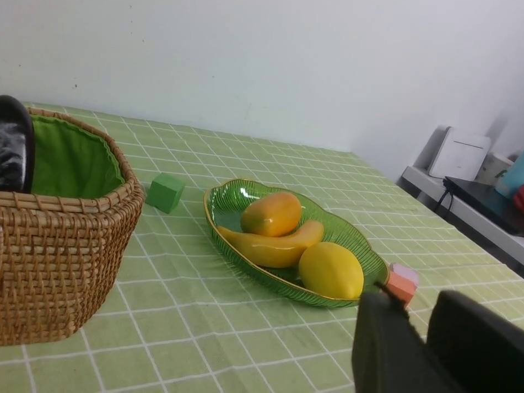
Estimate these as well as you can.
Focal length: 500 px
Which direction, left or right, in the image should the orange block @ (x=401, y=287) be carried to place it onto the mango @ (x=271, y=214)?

left

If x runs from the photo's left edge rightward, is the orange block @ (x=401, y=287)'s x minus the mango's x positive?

yes

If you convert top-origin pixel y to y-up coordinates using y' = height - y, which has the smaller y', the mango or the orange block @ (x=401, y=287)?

the orange block

